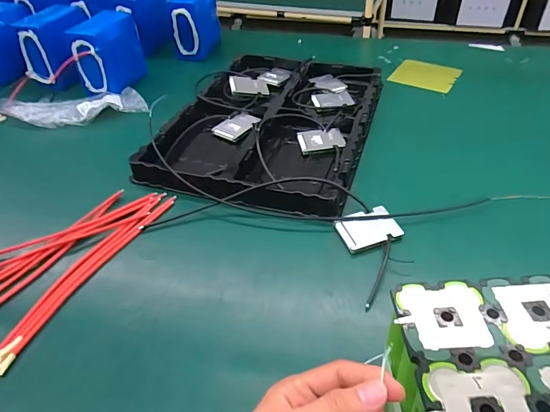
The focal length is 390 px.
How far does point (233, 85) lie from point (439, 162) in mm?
456

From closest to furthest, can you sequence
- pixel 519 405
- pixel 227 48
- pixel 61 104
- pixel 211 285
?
pixel 519 405 → pixel 211 285 → pixel 61 104 → pixel 227 48

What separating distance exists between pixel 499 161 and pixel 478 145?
5.3 cm

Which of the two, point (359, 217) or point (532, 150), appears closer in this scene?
point (359, 217)

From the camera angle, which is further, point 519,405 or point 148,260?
point 148,260

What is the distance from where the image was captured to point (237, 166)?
2.025 feet

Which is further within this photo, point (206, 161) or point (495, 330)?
point (206, 161)

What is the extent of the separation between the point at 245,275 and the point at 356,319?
153 millimetres

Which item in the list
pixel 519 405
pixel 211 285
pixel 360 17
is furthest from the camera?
pixel 360 17

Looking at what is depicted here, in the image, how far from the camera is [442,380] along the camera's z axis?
24.6 centimetres

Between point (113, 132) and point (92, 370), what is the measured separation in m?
0.54

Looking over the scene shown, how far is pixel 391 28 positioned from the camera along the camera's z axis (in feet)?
8.56

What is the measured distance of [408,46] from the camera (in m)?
1.03

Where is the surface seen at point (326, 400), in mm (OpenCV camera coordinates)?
(29, 106, 213)

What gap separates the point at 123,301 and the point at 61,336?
2.88 inches

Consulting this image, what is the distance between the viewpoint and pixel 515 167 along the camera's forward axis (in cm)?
72.1

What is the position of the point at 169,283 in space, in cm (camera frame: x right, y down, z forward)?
(-13.6, 10.0, 51.8)

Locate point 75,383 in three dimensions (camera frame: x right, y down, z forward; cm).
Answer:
(-20.4, 18.2, 41.7)

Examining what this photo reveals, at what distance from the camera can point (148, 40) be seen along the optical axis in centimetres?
97.9

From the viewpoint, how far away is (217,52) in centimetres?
106.2

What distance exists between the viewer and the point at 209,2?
0.99 meters

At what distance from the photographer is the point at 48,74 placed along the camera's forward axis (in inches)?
35.02

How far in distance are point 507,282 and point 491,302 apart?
30 mm
